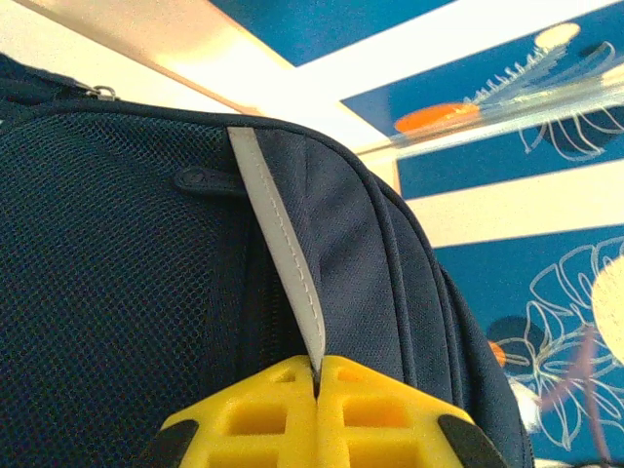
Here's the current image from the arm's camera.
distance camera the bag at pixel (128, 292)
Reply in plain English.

Looks like 10.1 cm.

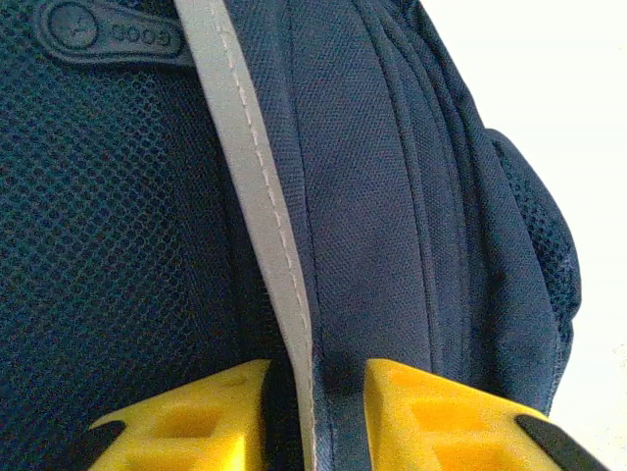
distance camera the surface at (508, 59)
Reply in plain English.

Looks like 21.2 cm.

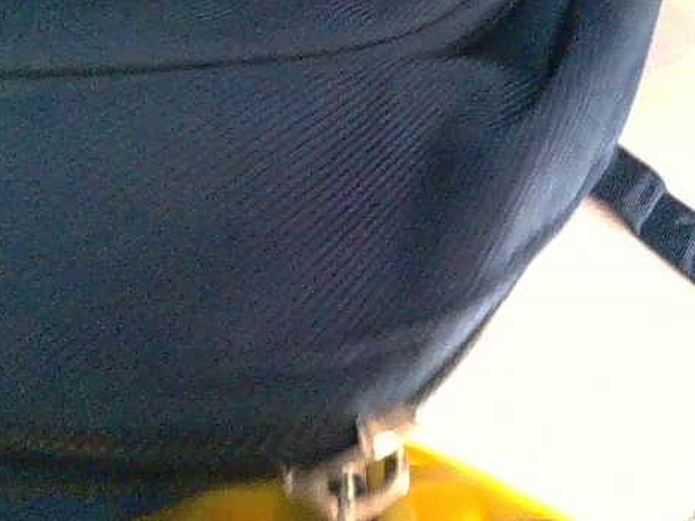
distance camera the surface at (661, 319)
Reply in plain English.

Looks like 22.6 cm.

